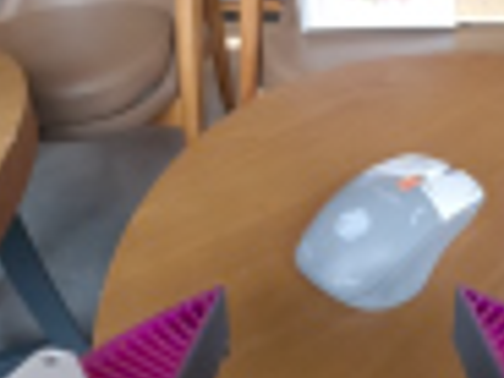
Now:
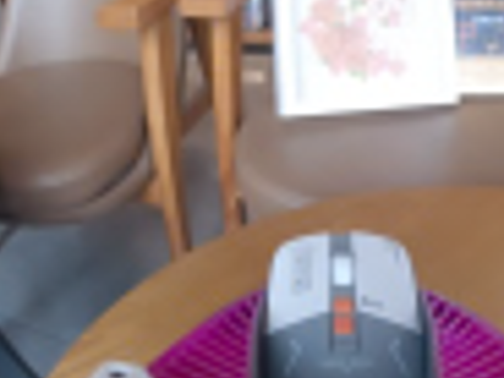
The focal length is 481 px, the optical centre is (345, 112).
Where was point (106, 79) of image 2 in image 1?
[122, 16]
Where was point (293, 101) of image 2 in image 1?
[316, 16]
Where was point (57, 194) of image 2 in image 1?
[91, 102]
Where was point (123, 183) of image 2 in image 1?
[150, 99]
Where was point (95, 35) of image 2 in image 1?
out of view
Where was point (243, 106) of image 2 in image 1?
[263, 30]
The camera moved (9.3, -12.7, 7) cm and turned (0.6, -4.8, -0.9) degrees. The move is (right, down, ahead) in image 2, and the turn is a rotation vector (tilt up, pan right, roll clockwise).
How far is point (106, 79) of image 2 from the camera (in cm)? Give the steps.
Same point in image 1: (122, 16)
Lens distortion: too large to triangulate
Depth by eye ≈ 81.9 cm
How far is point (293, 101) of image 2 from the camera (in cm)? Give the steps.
Same point in image 1: (316, 16)
Lens distortion: small
Without the rotation = (316, 16) rotated by (-0.6, 4.8, 0.9) degrees = (358, 21)
Shift in y = 21 - 101 = -80 px
Pixels from centre = 21 - 112 = -91 px
Depth = (focal length · move down - pixels from centre · move ahead) / shift = (481 · (-12.7) - (-91) · 7) / (-80) = (-6108.7 - (-637)) / (-80) = -5471.7 / (-80) = 68.4 cm
